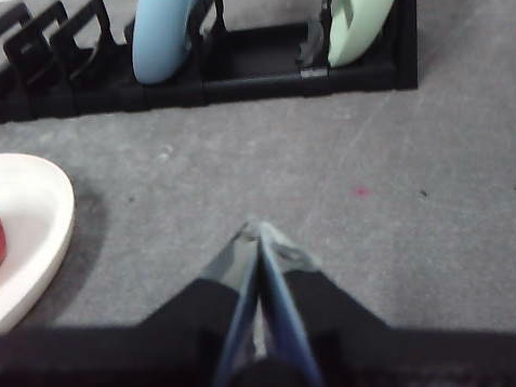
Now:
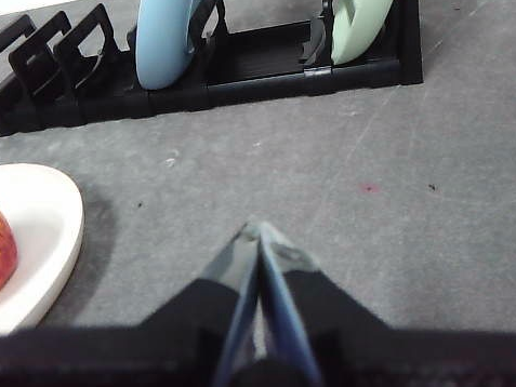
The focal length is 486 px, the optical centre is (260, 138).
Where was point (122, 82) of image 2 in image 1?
[117, 75]
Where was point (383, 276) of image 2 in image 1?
[372, 279]
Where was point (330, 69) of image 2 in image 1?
[326, 71]
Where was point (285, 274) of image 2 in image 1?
on the gripper
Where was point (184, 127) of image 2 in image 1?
[178, 123]
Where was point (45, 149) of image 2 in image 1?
[37, 140]
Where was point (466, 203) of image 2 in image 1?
[457, 210]
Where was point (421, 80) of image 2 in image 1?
[416, 86]
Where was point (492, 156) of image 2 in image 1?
[484, 164]
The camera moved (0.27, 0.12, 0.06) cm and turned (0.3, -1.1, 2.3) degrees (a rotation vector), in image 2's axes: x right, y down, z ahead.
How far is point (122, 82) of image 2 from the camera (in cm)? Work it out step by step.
In image 1: (117, 75)
Lens distortion: small
Corrected for the turn = (117, 75) rotated by (-0.3, 1.1, -2.3) degrees = (125, 83)
Shift in x = 125 - 122 = 3 px, too small to triangulate
Estimated depth ≈ 49.8 cm
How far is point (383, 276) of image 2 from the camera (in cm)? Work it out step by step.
In image 1: (372, 279)
Lens distortion: small
Corrected for the turn = (372, 279) rotated by (-0.3, 1.1, -2.3) degrees = (388, 278)
Shift in x = 388 - 383 = 5 px, too small to triangulate
Estimated depth ≈ 25.0 cm
